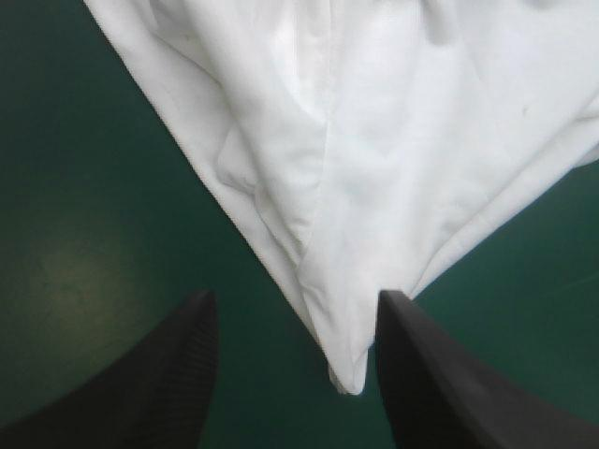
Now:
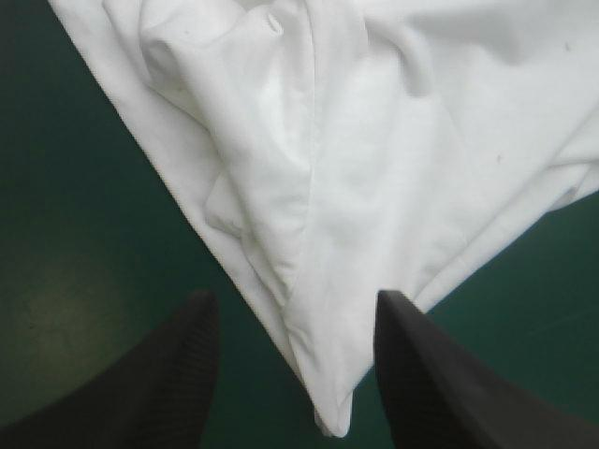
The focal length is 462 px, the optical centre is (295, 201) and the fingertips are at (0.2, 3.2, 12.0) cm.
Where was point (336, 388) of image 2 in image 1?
[351, 345]
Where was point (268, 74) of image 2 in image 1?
[281, 16]
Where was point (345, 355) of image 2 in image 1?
[360, 313]
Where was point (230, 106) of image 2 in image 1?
[241, 52]
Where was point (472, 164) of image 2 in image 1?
[496, 116]
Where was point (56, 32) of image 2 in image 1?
out of view
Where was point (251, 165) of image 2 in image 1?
[264, 116]
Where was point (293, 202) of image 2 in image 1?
[308, 156]
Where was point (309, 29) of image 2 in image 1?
out of view
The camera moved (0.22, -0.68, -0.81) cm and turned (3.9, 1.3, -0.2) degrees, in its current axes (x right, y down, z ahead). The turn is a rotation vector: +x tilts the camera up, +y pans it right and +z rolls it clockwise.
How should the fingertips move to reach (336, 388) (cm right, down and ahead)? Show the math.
In image 1: (351, 345)
Lens distortion: small
With the camera's turn undone = (351, 345) rotated by (-3.9, -1.3, 0.2) degrees = (341, 380)
Disparity in y = 380 - 388 = -8 px, too small to triangulate
Depth by eye: about 24.5 cm
Right of the camera = (x - centre x) * depth / focal length = (336 - 295) * 24.5 / 462 = 2.2 cm
Down from the camera = (y - centre y) * depth / focal length = (388 - 201) * 24.5 / 462 = 9.9 cm
Offset = (right, down, depth) - fingertips = (2.2, 9.9, 24.5) - (0.2, 3.2, 12.0) = (2.0, 6.7, 12.5) cm
Between the fingers? no
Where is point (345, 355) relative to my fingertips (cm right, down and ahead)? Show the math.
In image 1: (360, 313)
Lens distortion: small
With the camera's turn undone = (360, 313) rotated by (-3.9, -1.3, 0.2) degrees = (350, 347)
Disparity in y = 347 - 355 = -8 px, too small to triangulate
Depth by eye: about 25.3 cm
Right of the camera = (x - centre x) * depth / focal length = (345 - 295) * 25.3 / 462 = 2.7 cm
Down from the camera = (y - centre y) * depth / focal length = (355 - 201) * 25.3 / 462 = 8.4 cm
Offset = (right, down, depth) - fingertips = (2.7, 8.4, 25.3) - (0.2, 3.2, 12.0) = (2.5, 5.2, 13.3) cm
Between the fingers? no
